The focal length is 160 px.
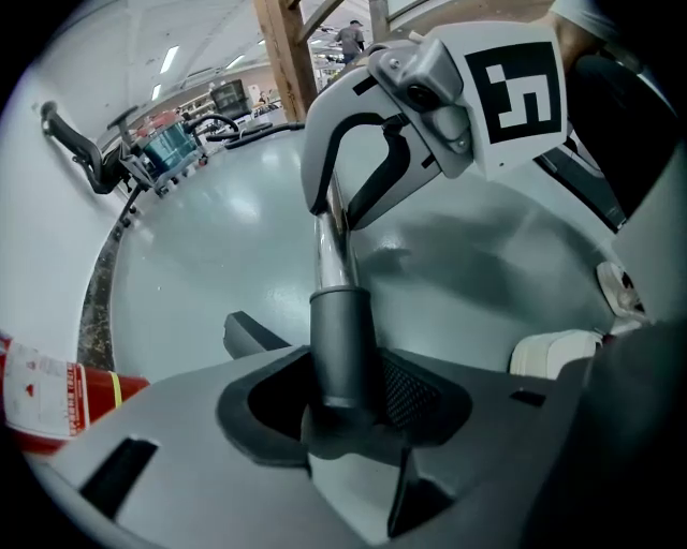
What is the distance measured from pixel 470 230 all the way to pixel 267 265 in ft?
1.02

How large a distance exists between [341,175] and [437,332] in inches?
13.60

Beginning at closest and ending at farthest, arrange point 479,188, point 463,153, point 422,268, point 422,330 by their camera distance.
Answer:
point 463,153, point 422,330, point 422,268, point 479,188

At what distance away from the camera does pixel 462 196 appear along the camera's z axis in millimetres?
254

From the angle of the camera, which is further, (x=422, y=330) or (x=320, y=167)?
(x=422, y=330)

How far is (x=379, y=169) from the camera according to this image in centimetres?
13.5

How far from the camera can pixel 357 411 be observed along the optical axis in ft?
0.23

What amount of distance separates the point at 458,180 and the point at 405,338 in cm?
35.5

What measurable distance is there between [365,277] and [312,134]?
5.88 inches

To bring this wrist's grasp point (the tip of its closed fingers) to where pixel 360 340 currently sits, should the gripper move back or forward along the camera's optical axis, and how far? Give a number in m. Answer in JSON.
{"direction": "back", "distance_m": 0.020}

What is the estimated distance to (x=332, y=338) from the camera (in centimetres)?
8.9

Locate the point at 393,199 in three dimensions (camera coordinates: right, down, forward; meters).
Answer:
(0.044, -0.064, 0.135)

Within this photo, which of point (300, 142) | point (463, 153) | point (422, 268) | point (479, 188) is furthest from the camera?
point (300, 142)

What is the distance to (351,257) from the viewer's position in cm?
11.9

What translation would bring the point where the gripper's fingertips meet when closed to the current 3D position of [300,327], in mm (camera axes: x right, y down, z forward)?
(-56, 8, 57)

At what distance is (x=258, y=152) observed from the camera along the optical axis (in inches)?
21.81

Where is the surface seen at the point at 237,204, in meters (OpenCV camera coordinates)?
(-0.250, -0.159, 0.327)

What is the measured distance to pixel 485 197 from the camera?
249 mm

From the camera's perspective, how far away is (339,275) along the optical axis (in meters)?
0.12

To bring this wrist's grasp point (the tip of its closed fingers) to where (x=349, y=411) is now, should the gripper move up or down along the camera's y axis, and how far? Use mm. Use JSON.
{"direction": "down", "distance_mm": 19}

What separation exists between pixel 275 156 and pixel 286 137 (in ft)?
0.86

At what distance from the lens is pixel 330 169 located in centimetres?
11.2

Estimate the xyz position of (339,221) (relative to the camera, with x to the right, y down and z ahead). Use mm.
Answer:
(-4, -42, 133)

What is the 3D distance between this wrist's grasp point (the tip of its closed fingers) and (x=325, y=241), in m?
0.08

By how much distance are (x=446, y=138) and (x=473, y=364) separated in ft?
0.65

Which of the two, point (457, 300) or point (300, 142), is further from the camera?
point (300, 142)

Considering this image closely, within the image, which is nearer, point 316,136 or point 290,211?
point 316,136
